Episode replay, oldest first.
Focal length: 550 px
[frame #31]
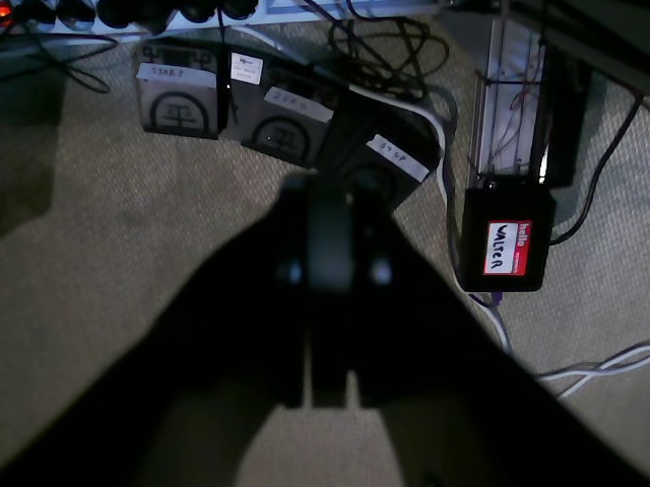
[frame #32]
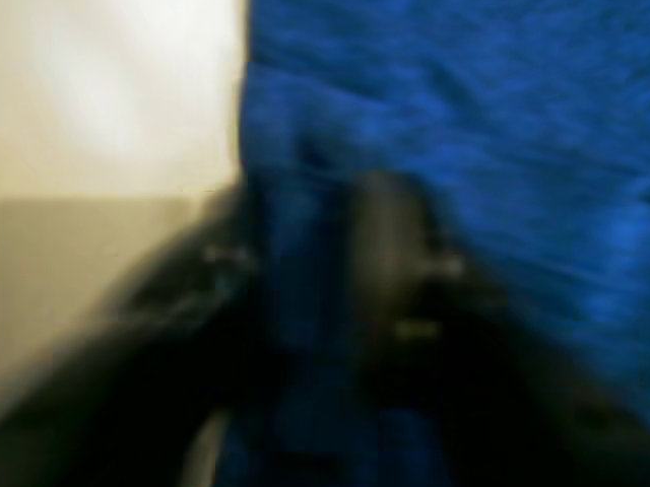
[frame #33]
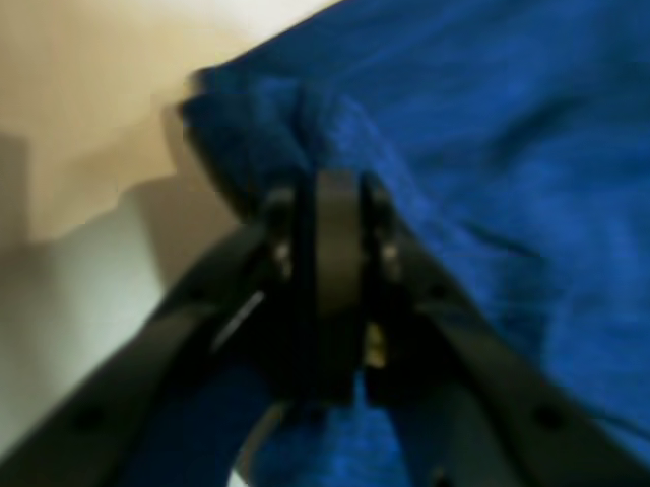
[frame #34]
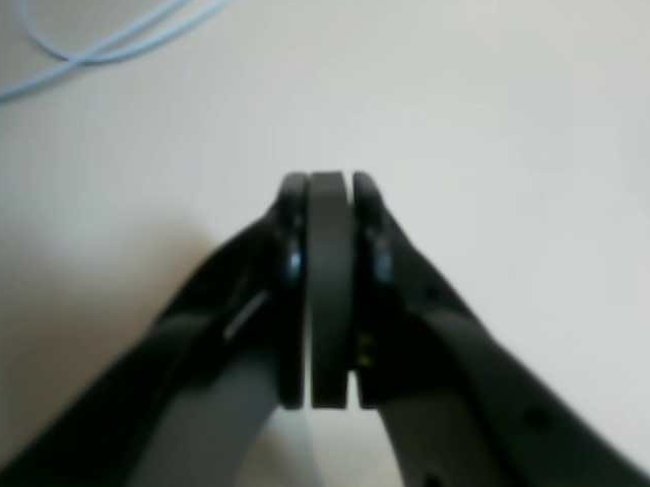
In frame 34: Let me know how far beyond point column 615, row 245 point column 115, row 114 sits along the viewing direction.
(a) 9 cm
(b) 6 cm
a
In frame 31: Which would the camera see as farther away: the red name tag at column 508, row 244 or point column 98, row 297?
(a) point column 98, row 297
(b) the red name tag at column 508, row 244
a
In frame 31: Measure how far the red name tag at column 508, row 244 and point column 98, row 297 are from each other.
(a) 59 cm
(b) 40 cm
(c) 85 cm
a
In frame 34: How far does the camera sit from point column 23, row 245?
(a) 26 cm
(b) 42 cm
a
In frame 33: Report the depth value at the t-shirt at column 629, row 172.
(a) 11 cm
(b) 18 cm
b
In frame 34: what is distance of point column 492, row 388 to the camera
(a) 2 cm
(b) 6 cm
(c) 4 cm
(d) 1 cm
b
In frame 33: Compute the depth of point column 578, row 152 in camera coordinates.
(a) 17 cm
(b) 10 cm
a
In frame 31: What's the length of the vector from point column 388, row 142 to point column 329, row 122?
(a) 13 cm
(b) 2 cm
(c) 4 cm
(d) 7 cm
d
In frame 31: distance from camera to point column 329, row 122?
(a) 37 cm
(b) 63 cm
b
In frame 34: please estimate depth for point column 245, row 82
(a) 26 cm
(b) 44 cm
a
